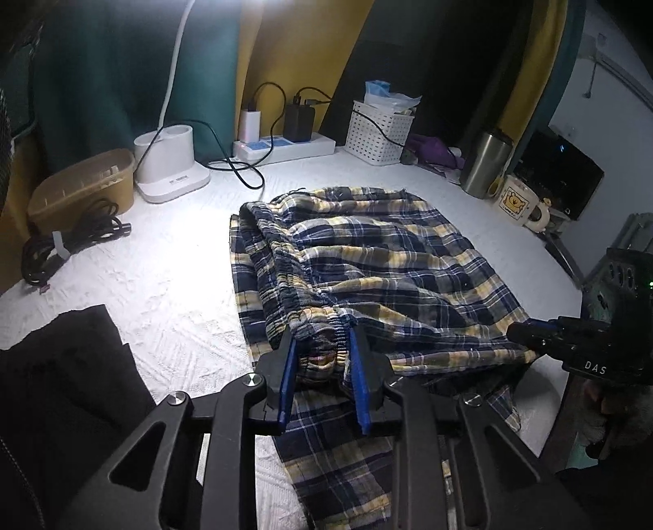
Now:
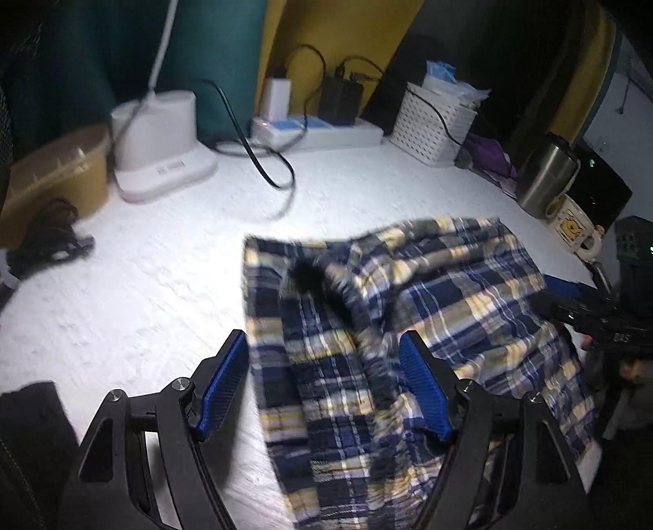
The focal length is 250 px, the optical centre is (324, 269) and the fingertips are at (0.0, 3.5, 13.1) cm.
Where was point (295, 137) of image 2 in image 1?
[265, 153]
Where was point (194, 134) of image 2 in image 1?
[192, 155]
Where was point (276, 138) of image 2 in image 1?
[251, 155]
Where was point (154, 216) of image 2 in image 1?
[170, 210]
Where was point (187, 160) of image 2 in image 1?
[189, 174]
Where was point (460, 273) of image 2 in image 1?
[364, 223]
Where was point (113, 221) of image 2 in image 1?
[140, 215]
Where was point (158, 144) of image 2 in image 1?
[168, 163]
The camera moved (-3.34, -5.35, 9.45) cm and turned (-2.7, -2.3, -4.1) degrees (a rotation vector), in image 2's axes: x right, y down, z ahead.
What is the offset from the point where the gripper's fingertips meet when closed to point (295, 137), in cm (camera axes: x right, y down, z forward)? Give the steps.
In image 1: (265, 153)
Lens distortion: too large to triangulate
Estimated depth ≈ 26.3 cm
Right of the camera ≈ -3.4 cm
Down from the camera ≈ -15.5 cm
From the fingertips = (right, down, depth) - fingertips = (-3.4, -15.5, 26.3) - (0.0, 3.5, 13.1) = (-3.4, -19.0, 13.2) cm
Between the fingers? no
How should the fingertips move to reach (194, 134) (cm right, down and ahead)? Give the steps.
In image 1: (192, 155)
Lens distortion: too large to triangulate
Estimated depth ≈ 21.3 cm
Right of the camera ≈ -14.0 cm
Down from the camera ≈ -14.5 cm
From the fingertips = (right, down, depth) - fingertips = (-14.0, -14.5, 21.3) - (0.0, 3.5, 13.1) = (-14.0, -18.0, 8.2) cm
Between the fingers? no
